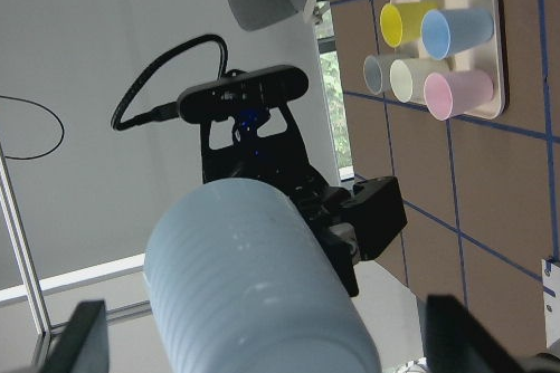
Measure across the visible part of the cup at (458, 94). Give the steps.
Real size ~ 6.7 cm
Endpoints: (457, 72), (460, 114)
Size in the image = sqrt((460 - 457)**2 + (114 - 72)**2) = 42 px
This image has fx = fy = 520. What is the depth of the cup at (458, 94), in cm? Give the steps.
Distance = focal length * real size / size in the image = 520 * 6.7 / 42 = 83.0 cm
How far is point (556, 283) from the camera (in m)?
0.764
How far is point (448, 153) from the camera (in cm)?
98.6
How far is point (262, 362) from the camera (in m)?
0.178
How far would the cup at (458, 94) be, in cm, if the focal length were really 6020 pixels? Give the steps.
Distance = focal length * real size / size in the image = 6020 * 6.7 / 42 = 960.3 cm
